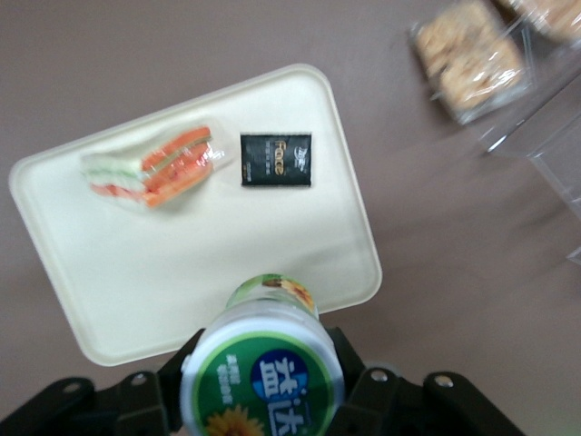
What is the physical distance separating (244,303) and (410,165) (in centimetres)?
29.5

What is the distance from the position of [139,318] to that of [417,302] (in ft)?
1.098

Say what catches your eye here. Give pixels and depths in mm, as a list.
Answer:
- tray (209, 264): 410 mm
- green gum (263, 372): 114 mm

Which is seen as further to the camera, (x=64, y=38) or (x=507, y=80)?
(x=64, y=38)

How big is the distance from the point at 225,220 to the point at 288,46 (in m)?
0.198

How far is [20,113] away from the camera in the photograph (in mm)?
394

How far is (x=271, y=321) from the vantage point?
11.6cm

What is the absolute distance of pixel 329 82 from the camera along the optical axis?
0.365 metres

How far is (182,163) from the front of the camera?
1.107 ft

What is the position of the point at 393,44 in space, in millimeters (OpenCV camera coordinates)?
(101, -178, 354)

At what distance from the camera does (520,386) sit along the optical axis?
411mm

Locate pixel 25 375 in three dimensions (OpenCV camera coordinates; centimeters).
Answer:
(-35.3, 20.7, 45.6)

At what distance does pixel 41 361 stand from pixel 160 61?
0.409 metres

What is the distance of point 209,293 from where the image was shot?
1.365ft

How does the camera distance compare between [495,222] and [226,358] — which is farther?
[495,222]

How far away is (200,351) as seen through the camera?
4.53 inches

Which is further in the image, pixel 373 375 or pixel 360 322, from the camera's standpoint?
pixel 360 322

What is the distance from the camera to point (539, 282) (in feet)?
1.272
